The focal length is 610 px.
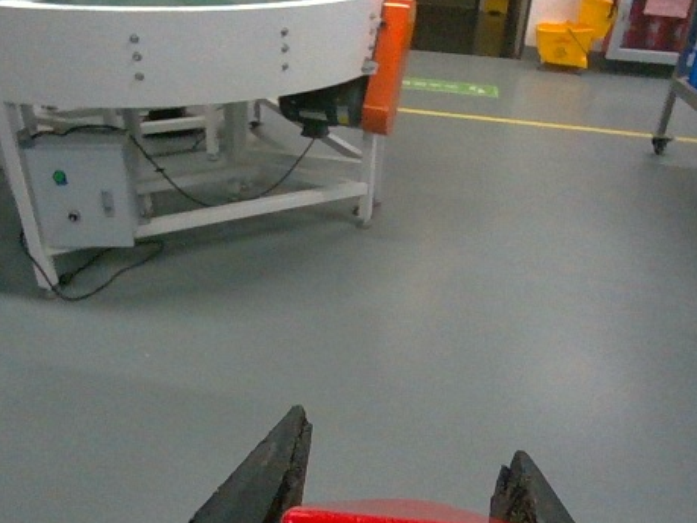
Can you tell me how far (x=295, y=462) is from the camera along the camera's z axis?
86 millimetres

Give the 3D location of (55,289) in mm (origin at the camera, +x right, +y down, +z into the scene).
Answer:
(-882, 86, 1829)

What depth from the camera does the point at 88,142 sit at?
161.8cm

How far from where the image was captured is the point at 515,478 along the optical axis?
0.087 m

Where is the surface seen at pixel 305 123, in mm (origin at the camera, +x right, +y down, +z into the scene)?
(-140, -450, 2007)

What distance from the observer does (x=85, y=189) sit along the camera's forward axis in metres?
1.653

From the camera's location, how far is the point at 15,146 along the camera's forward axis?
1.563 metres

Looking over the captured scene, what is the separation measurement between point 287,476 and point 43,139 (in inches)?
70.02

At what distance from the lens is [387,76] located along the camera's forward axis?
1891 mm

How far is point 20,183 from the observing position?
1.610 metres

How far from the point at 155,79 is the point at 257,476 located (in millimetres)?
1548

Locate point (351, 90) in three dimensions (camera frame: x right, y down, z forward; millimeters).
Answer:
(9, -531, 1905)

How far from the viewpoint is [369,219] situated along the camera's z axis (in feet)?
7.449

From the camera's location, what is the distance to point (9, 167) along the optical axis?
1.589 meters
